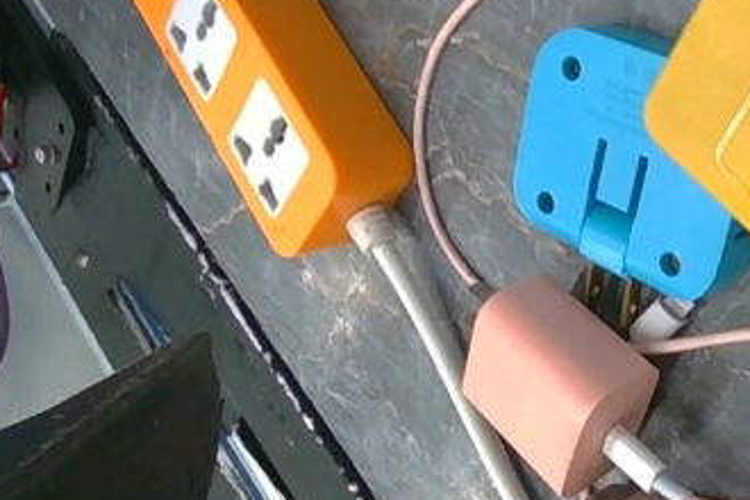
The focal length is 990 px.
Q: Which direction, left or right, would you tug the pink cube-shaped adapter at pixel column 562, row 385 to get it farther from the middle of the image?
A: right
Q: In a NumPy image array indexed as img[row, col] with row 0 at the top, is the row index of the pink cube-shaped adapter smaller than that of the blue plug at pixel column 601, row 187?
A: no
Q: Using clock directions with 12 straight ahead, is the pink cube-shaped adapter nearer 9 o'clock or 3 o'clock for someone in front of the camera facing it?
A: 9 o'clock
